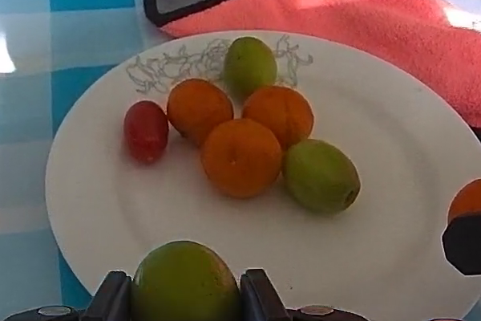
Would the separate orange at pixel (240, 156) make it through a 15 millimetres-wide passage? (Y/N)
N.
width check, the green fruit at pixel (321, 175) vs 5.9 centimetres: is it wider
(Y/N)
N.
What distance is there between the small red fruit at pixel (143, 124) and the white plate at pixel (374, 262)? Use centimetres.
~11.8 centimetres.
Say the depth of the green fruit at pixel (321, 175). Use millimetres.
~245 millimetres.
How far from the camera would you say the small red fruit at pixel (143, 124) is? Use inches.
~10.6 inches.
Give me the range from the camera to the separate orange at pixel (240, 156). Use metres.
~0.248 metres.
